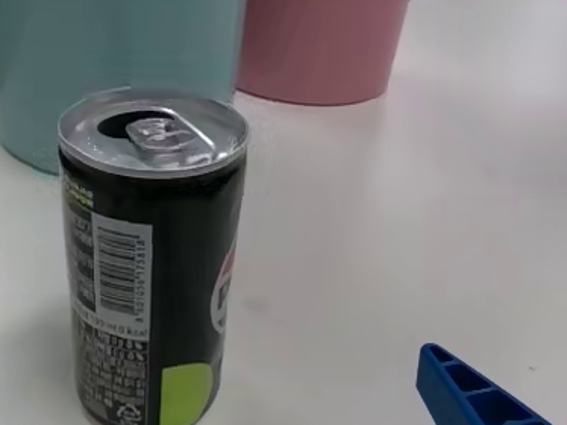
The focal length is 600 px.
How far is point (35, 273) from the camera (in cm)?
26.6
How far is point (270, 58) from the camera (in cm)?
43.0
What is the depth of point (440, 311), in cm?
25.7
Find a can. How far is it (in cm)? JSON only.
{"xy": [150, 207], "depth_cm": 14.7}
